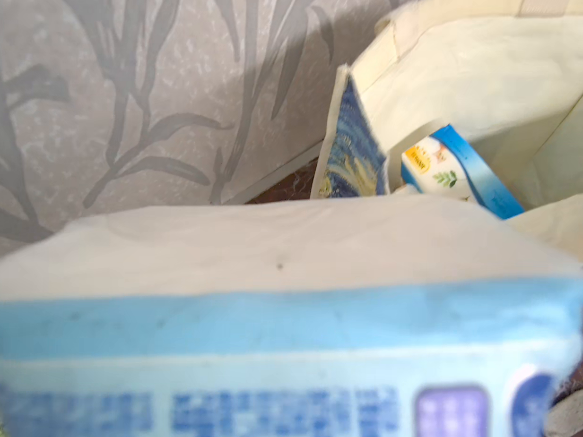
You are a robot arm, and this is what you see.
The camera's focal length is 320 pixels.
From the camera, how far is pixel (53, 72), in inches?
11.2

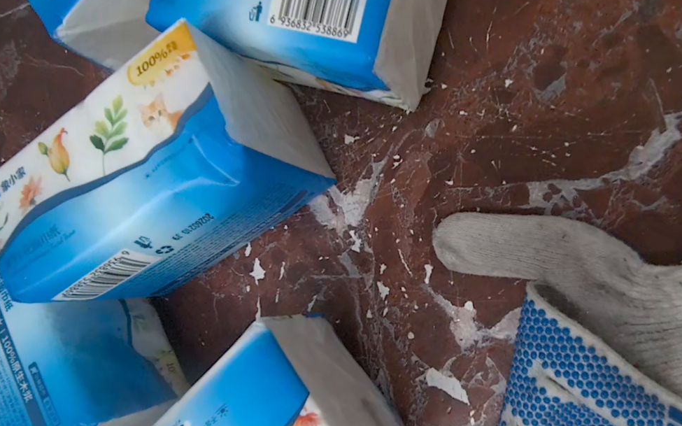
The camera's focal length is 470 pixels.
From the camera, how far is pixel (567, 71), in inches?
9.5

